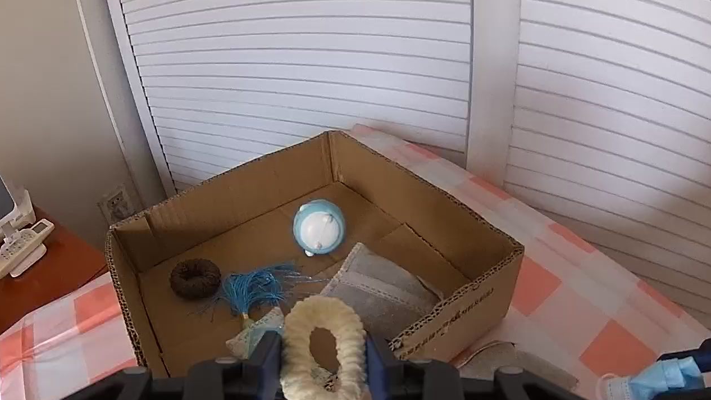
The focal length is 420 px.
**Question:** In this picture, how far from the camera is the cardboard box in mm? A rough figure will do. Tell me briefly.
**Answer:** Looks like 422 millimetres.

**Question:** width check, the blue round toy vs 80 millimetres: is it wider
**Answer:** no

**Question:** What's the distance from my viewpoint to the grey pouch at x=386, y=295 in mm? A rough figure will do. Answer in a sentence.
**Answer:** That's 307 millimetres.

